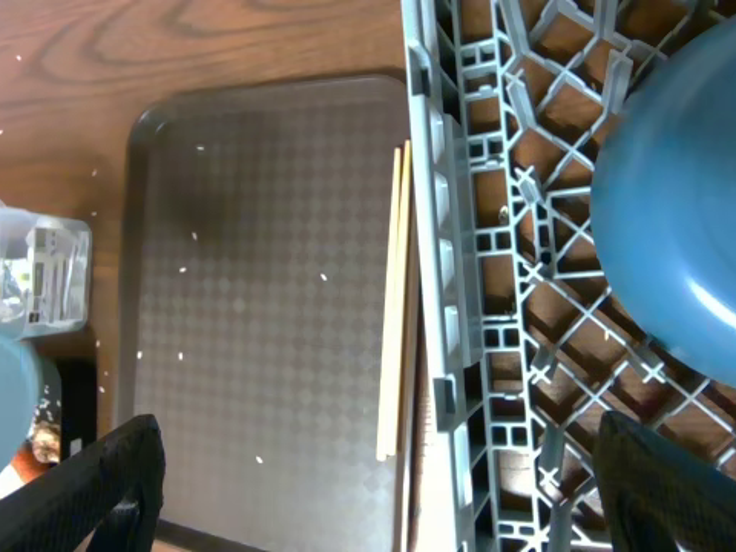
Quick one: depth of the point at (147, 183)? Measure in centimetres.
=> The camera is 48.8 cm from the point at (147, 183).
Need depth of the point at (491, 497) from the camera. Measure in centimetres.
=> Close to 33.7 cm.
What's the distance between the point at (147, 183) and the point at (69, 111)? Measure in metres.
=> Looks like 0.146 m.
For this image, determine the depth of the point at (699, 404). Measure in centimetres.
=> 28.4 cm or so.
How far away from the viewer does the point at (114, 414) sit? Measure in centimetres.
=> I'd say 50.0 cm.
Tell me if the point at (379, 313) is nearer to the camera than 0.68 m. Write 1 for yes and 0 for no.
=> 1
